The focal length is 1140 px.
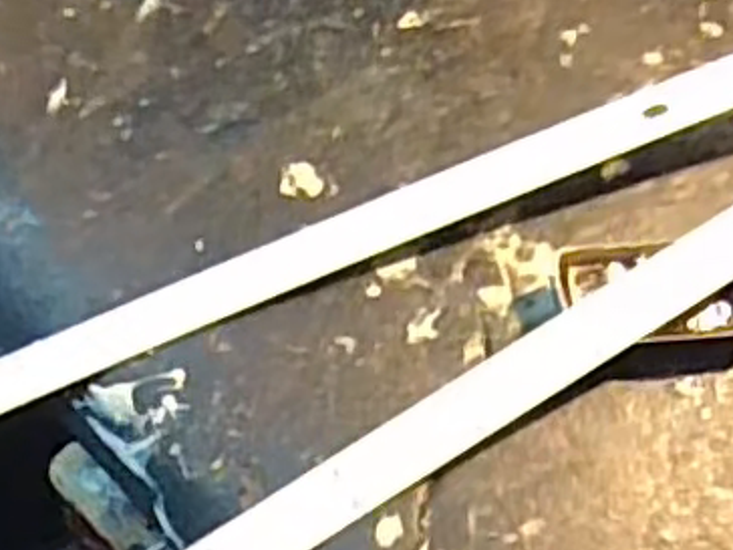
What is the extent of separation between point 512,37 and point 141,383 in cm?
15.8

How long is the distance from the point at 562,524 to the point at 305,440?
2.46 inches

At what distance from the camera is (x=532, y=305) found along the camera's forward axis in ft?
0.96

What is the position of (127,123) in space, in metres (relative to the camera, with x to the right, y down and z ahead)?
(-0.071, -0.045, 0.337)

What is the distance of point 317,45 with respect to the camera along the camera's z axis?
35.4 cm

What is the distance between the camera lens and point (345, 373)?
28.1cm

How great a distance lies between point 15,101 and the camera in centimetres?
34.4

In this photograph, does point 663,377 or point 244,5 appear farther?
point 244,5

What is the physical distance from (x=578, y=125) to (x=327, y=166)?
0.07 metres

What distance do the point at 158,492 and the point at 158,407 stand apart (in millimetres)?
21

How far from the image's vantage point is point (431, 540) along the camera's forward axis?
10.02 inches

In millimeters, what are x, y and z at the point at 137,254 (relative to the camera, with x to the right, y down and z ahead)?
(-63, -5, 310)

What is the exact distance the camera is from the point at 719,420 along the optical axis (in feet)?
0.90

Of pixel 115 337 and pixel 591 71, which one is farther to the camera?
pixel 591 71

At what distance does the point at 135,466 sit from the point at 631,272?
0.432ft

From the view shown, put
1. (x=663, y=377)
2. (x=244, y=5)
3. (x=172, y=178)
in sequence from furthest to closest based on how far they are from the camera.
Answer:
(x=244, y=5)
(x=172, y=178)
(x=663, y=377)

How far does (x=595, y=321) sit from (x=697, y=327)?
2.6cm

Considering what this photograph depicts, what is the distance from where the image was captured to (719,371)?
0.923 ft

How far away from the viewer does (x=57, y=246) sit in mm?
314

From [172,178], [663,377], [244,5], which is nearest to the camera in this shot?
[663,377]

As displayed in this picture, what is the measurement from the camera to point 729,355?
284 mm

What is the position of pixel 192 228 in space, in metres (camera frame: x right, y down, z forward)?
(-0.048, -0.013, 0.313)
